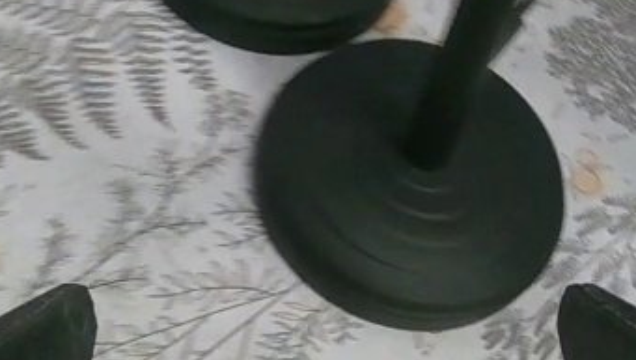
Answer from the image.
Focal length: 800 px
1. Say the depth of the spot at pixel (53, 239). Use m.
about 0.258 metres
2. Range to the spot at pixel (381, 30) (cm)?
about 32.6 centimetres
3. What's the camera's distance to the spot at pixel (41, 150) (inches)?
about 10.7 inches
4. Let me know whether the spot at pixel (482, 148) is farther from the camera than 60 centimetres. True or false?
false
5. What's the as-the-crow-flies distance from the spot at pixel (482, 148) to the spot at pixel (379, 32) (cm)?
about 7.3 centimetres
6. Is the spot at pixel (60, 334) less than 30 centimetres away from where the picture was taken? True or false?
true
